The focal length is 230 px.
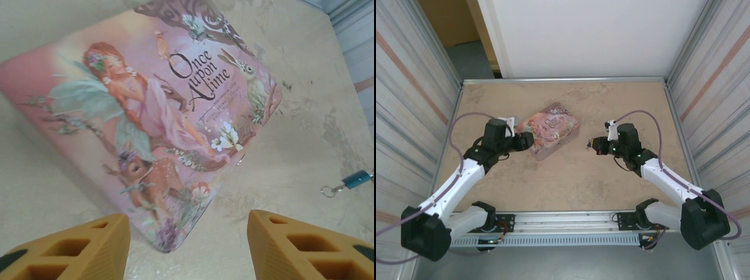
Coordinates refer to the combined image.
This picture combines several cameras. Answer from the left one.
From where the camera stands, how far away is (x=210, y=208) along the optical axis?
293 mm

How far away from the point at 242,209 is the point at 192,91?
19.1cm

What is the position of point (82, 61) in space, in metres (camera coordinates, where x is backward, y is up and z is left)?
(-0.174, 0.059, 0.079)

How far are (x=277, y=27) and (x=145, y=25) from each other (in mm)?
412

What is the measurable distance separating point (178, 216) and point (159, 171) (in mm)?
38

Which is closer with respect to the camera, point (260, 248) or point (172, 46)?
point (260, 248)

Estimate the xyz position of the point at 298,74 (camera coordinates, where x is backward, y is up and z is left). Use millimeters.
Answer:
(-497, 141, -249)

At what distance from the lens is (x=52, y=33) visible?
25.6 centimetres

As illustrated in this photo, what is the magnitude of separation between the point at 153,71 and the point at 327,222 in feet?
1.33

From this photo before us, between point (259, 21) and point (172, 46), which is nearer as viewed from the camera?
point (172, 46)

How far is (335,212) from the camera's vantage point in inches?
16.69

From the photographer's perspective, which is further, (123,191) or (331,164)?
(331,164)

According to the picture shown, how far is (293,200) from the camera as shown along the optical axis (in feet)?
1.23

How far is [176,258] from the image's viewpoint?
0.25 metres

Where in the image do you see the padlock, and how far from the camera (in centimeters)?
(356,179), 24.9 centimeters

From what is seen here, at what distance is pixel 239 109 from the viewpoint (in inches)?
9.80

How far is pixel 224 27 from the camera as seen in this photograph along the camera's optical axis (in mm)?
274

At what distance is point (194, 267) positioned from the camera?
0.26m
